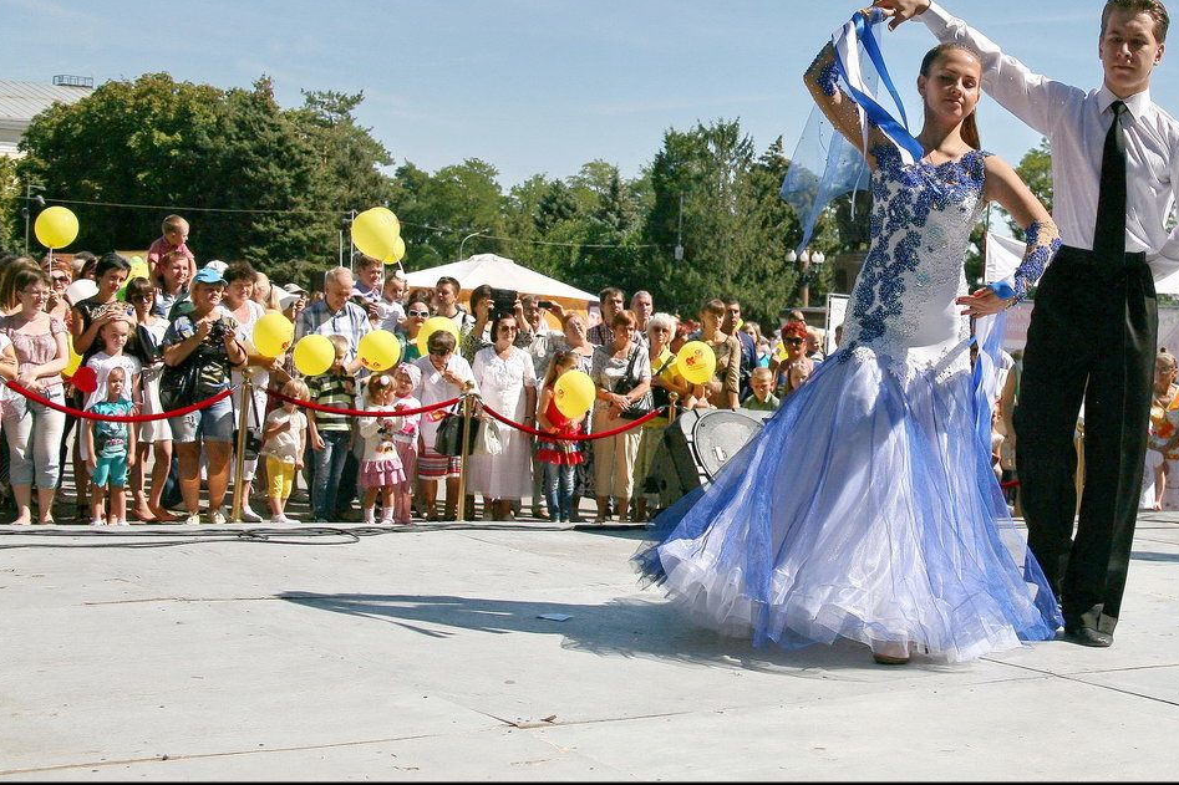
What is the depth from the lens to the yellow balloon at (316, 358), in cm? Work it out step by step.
Opposite edges: (292, 355), (334, 355)
True size across the view ≈ 28.4 cm
Size in the image = 334 - 292 = 42 px
Focal length ≈ 1390 px
Depth = focal length · true size / size in the image = 1390 · 28.4 / 42 = 939.9 cm
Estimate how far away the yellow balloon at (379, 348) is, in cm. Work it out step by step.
Opposite edges: (356, 351), (401, 351)
True size across the view ≈ 31.1 cm
Size in the image = 401 - 356 = 45 px
Depth = focal length · true size / size in the image = 1390 · 31.1 / 45 = 960.6 cm
